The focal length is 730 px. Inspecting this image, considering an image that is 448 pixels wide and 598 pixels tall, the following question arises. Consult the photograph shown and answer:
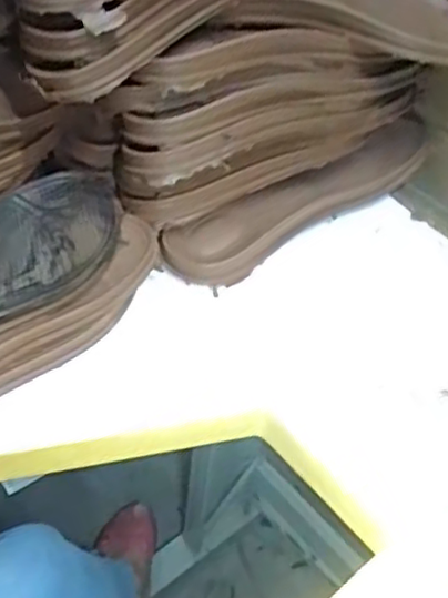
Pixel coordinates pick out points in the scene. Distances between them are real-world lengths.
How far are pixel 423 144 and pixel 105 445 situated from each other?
1.346 ft

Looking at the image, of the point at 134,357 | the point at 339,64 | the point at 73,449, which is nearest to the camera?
the point at 73,449

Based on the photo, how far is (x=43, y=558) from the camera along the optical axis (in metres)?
0.631

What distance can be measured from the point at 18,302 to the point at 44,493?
0.799 meters

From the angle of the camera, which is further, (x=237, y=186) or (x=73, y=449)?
(x=237, y=186)

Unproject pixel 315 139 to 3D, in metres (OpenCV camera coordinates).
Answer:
(0.077, -0.135, 0.628)

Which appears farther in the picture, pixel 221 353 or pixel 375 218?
pixel 375 218

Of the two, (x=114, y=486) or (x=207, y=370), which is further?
(x=114, y=486)

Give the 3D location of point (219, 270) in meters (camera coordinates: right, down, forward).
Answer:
(-0.004, -0.023, 0.585)

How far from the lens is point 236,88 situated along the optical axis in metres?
0.584

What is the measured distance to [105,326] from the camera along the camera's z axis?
21.25 inches

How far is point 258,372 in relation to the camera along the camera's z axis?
1.924ft

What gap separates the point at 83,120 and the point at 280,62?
17.2cm

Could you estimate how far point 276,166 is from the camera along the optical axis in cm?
62.1

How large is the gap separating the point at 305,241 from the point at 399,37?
17.3cm

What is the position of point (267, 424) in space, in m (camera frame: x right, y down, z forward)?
(0.031, 0.090, 0.523)

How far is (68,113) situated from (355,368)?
0.319 metres

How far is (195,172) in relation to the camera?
576mm

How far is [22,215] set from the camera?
0.564m

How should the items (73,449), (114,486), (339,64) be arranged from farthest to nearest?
(114,486)
(339,64)
(73,449)

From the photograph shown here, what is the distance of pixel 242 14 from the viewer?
59.9cm

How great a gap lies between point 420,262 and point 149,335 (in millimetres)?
243

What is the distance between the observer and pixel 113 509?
1243mm
